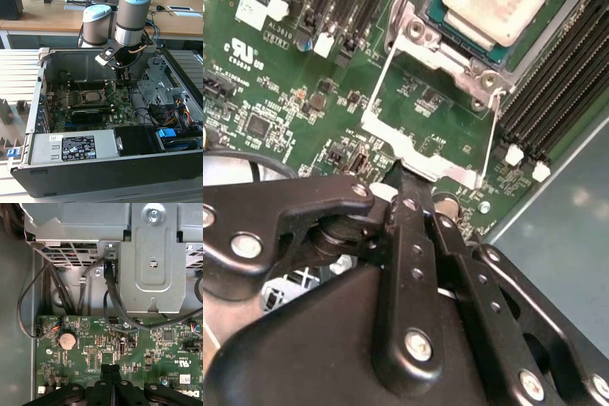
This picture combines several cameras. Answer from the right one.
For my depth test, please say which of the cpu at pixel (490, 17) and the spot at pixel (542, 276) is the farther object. the spot at pixel (542, 276)
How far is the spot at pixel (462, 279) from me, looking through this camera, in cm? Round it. ~9cm
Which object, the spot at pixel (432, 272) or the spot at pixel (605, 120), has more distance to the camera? the spot at pixel (605, 120)
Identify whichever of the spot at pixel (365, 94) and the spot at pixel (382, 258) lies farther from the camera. the spot at pixel (365, 94)
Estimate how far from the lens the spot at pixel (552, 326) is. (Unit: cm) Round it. ~10cm
